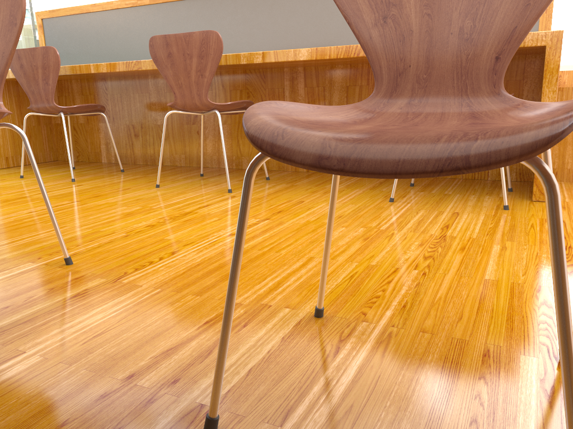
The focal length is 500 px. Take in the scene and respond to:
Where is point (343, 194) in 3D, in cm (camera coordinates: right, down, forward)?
(24, -9, 210)

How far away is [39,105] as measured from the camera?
2.65m

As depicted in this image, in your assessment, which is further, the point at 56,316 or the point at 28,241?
the point at 28,241

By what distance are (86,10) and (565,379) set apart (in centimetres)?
351

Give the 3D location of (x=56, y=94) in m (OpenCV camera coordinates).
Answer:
(-1.60, -0.83, 3.45)

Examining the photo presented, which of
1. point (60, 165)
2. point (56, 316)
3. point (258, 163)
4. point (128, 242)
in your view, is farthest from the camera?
point (60, 165)

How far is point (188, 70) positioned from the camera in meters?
2.16

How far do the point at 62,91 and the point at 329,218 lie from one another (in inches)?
124

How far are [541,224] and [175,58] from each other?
5.21 feet

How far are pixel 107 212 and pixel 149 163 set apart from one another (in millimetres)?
1411

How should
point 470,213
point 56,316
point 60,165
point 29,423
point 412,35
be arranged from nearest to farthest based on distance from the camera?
point 29,423 < point 412,35 < point 56,316 < point 470,213 < point 60,165

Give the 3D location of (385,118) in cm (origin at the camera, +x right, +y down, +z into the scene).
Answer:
(14, -14, 72)

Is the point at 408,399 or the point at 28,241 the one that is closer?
the point at 408,399

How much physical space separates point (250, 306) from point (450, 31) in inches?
24.0

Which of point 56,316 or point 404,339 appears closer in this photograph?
point 404,339

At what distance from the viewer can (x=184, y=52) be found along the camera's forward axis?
2.13 m

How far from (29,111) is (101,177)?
1.07 meters

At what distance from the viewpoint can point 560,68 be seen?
170 inches

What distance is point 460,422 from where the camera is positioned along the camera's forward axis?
0.63 meters

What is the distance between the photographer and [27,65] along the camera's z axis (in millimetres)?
2573

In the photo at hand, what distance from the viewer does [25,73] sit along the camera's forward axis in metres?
2.60

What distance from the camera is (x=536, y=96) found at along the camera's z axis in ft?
7.13

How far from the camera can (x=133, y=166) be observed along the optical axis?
3176mm
